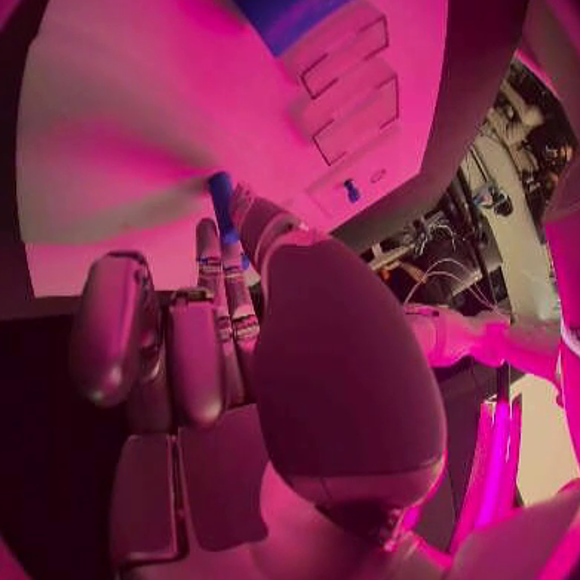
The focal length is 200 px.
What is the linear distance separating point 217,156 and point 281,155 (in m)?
0.05

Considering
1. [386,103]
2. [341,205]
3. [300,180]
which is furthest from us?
[341,205]

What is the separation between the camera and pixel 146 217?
0.13 m

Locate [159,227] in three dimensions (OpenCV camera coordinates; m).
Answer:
(-0.114, -0.043, 0.148)

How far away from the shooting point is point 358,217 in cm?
35.3

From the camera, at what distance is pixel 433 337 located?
1.166 ft

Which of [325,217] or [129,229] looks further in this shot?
[325,217]

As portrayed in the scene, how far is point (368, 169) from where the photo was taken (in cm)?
20.8

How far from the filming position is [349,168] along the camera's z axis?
0.19m

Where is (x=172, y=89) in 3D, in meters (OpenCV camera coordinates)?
(-0.057, -0.080, 0.069)

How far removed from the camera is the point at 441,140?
0.21 metres

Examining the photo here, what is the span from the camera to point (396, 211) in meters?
0.43

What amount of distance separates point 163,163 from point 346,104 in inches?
4.78

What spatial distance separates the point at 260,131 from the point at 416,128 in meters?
0.18

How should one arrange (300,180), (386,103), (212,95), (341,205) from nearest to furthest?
(212,95) < (386,103) < (300,180) < (341,205)

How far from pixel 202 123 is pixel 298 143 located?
0.08 meters

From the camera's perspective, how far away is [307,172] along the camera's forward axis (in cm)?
17.8

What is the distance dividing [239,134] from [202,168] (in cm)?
3.3

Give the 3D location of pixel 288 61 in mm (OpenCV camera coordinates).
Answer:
(1, -101, 82)

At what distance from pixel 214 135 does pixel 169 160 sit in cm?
3.1

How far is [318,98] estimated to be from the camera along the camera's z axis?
0.10 meters

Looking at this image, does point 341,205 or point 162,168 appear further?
point 341,205

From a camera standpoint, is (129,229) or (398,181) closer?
(129,229)
